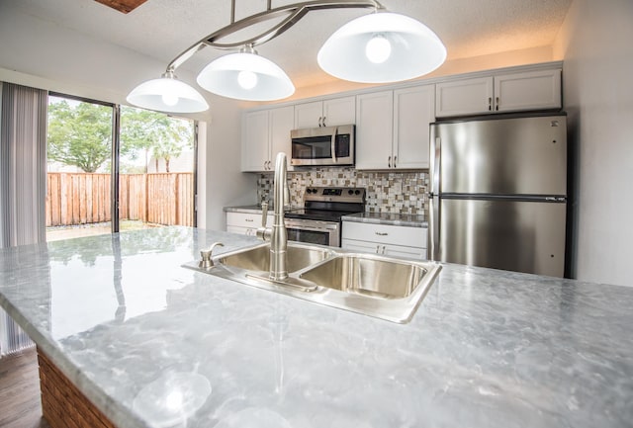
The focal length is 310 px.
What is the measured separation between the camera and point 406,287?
1.26m

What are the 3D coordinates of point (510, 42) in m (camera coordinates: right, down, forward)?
(1.66, -1.47, 2.62)

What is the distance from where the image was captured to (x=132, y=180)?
2953 millimetres

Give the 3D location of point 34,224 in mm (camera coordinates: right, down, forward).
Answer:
(-2124, 82, 2314)

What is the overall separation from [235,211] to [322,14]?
2322mm

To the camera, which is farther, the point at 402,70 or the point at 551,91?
the point at 551,91

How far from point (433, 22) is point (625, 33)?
1.28 metres

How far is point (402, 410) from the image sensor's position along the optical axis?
42 cm

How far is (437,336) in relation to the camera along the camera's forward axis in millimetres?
637

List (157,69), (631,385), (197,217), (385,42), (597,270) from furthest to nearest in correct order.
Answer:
(197,217), (157,69), (597,270), (385,42), (631,385)

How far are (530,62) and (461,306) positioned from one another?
9.60 ft

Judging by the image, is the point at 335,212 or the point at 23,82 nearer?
the point at 23,82

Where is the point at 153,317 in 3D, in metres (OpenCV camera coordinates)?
(-0.38, 0.24, 0.72)

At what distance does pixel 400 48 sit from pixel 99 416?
4.40ft

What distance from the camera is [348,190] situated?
352cm

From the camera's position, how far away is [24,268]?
1128 mm

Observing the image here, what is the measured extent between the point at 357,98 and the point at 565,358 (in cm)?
296

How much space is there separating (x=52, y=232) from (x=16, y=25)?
5.00 feet

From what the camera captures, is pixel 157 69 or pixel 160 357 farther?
pixel 157 69

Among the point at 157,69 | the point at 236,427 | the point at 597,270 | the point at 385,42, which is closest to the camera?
the point at 236,427

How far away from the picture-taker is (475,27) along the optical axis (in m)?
2.40

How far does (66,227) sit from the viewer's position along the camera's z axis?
2.60 metres

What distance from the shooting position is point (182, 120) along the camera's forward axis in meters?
3.45
